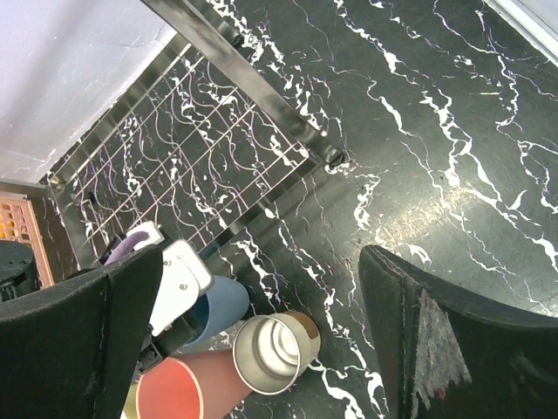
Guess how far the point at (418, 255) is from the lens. The depth of the point at (418, 255) is 0.374 m.
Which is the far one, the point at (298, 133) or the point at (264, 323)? Comparing the point at (264, 323) and the point at (298, 133), the more distant object is the point at (264, 323).
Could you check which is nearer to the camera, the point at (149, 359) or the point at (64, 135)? Looking at the point at (149, 359) and the point at (64, 135), what sits nearer the lens is the point at (149, 359).
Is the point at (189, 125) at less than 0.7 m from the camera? Yes
